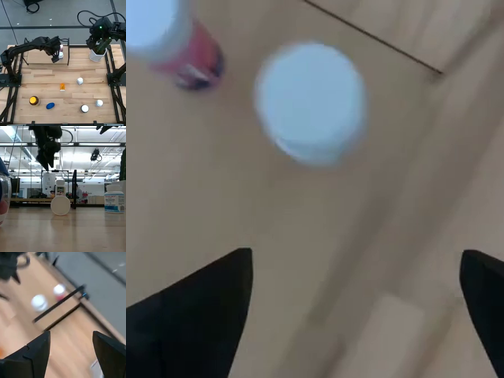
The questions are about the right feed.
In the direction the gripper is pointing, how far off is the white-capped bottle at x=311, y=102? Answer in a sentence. Looking down the gripper's axis, the fingertips are behind the white-capped bottle at x=311, y=102 by 5.7 centimetres.
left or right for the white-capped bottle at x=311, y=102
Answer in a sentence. The lateral correction needed for the white-capped bottle at x=311, y=102 is to the left.
